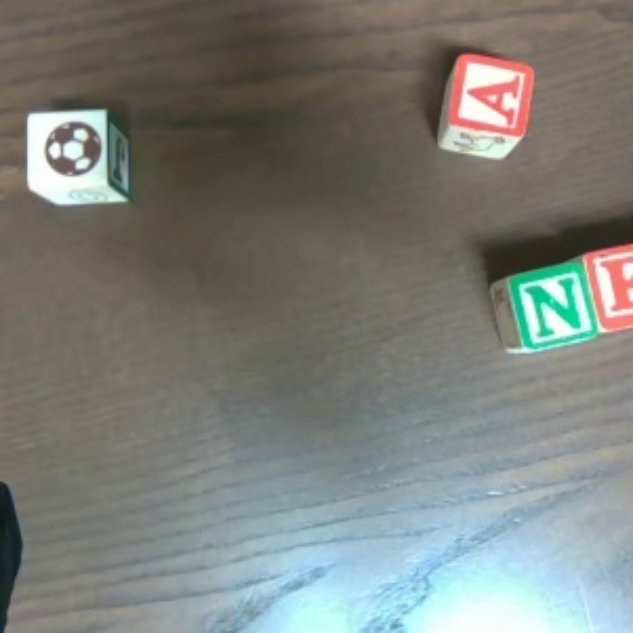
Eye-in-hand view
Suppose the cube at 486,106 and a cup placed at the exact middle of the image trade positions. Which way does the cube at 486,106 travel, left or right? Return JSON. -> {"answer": "left"}
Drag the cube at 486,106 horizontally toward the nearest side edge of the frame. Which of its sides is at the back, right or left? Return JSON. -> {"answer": "left"}
